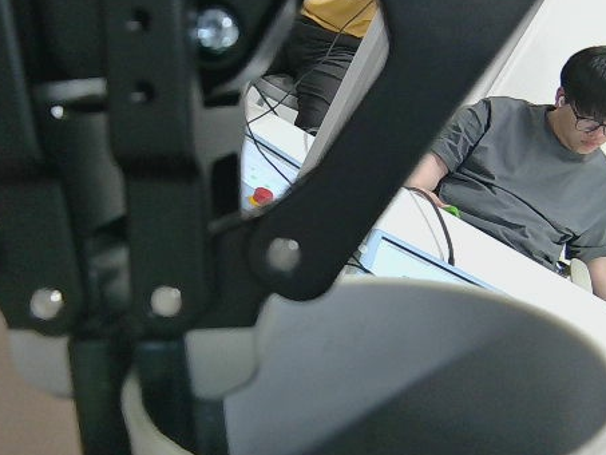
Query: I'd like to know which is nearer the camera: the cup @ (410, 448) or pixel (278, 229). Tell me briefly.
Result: Of the cup @ (410, 448) and pixel (278, 229), the camera is closer to pixel (278, 229).
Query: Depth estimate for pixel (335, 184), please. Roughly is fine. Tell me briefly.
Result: Measured from the camera, pixel (335, 184) is 4 in away.
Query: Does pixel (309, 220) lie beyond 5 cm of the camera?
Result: yes
